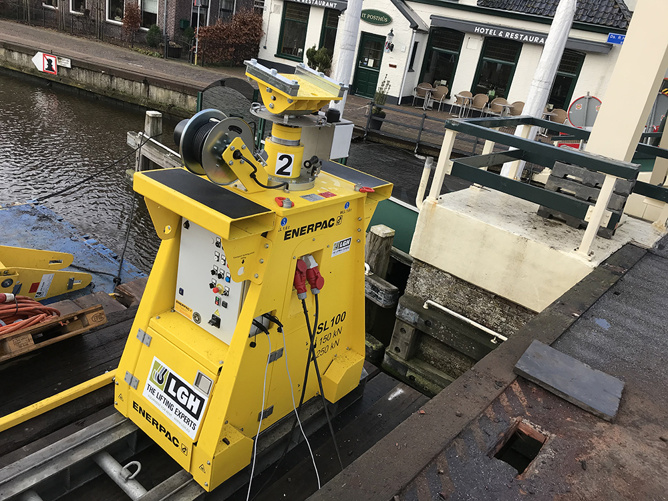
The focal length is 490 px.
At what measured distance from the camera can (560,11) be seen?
798 centimetres

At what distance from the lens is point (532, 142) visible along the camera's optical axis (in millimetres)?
4676

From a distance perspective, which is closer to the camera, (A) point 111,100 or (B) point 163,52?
(A) point 111,100

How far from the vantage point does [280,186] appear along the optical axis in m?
3.29

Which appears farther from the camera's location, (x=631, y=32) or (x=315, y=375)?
(x=631, y=32)

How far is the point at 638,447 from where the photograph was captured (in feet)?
8.41

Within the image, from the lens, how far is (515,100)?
61.7 ft

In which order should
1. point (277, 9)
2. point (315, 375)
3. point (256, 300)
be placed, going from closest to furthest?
1. point (256, 300)
2. point (315, 375)
3. point (277, 9)

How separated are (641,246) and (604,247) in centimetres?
67

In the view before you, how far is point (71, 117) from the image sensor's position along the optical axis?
50.5ft

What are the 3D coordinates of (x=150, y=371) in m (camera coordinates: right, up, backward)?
(-1.31, -0.86, -3.52)

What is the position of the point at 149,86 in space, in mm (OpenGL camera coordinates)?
(-6370, 5656, -17031)

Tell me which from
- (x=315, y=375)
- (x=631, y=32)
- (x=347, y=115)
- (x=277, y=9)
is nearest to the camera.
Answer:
(x=315, y=375)

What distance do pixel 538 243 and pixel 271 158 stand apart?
269 centimetres

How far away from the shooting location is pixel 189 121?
289cm

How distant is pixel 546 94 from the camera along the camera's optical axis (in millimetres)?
8469

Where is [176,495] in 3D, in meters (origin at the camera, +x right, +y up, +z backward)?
(-1.02, -1.58, -3.19)

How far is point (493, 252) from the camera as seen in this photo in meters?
4.85

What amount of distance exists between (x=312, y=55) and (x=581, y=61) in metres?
9.53

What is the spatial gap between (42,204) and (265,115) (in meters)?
8.36

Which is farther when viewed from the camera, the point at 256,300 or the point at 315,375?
the point at 315,375

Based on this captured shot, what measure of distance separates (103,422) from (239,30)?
22.0m

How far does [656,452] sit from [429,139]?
524 inches
